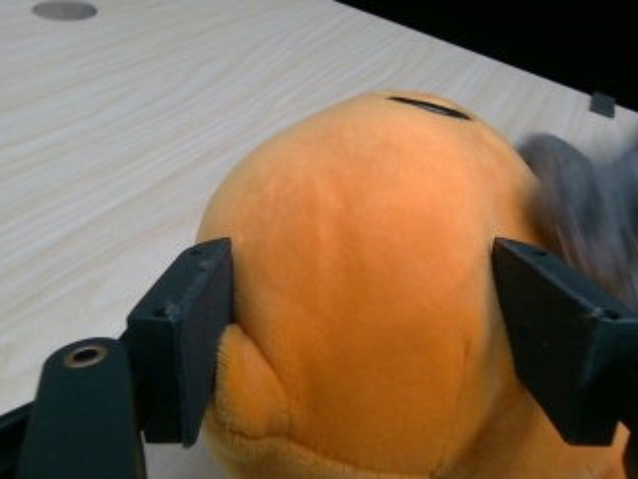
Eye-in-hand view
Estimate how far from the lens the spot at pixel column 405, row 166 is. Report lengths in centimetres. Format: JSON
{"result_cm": 9.2}

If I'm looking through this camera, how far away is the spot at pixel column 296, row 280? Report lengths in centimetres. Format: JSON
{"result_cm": 8.8}

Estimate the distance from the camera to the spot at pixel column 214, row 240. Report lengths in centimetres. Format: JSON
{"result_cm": 9.6}

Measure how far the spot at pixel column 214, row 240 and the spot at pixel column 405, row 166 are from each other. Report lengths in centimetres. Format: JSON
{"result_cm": 4.5}

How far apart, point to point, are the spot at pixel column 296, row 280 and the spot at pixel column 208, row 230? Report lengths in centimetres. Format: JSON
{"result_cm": 3.2}

